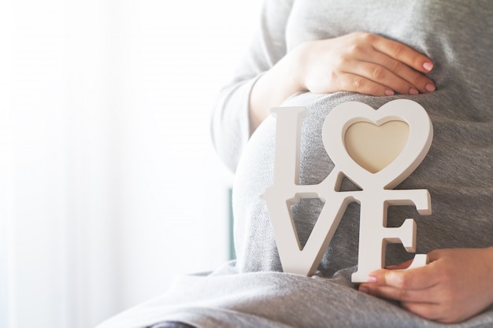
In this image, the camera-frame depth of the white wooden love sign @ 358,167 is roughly 94.0 centimetres.
